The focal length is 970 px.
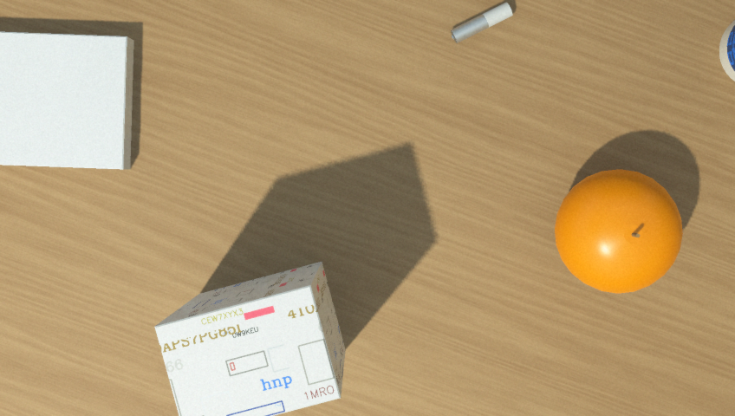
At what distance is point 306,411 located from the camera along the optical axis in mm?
699

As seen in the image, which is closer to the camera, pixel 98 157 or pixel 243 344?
pixel 243 344

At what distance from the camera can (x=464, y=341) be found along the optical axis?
69.7cm

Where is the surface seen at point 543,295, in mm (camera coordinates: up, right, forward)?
(-63, 126, 696)

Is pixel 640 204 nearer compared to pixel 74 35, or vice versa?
pixel 640 204

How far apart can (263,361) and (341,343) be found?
137 mm

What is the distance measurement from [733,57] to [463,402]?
12.02 inches

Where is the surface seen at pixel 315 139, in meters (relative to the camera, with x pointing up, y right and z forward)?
(0.048, -0.037, 0.692)

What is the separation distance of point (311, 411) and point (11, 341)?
22.0cm

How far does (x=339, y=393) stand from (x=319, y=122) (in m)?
0.220

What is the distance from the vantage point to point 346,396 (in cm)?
69.8

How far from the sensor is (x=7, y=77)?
66.8 centimetres

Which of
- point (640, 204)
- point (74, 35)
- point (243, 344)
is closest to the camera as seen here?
point (243, 344)

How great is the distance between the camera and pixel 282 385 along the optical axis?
0.546 metres

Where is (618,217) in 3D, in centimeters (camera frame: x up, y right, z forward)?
(-0.6, 16.0, 61.9)

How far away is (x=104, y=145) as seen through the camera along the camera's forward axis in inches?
26.36

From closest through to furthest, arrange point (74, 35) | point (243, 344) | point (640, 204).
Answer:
point (243, 344)
point (640, 204)
point (74, 35)

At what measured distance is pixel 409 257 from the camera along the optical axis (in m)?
0.695

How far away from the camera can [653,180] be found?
64.2 cm

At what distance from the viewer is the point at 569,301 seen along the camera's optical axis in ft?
2.286

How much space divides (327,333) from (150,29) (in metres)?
0.266

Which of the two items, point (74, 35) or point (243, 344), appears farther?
point (74, 35)

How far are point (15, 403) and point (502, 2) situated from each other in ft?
1.478
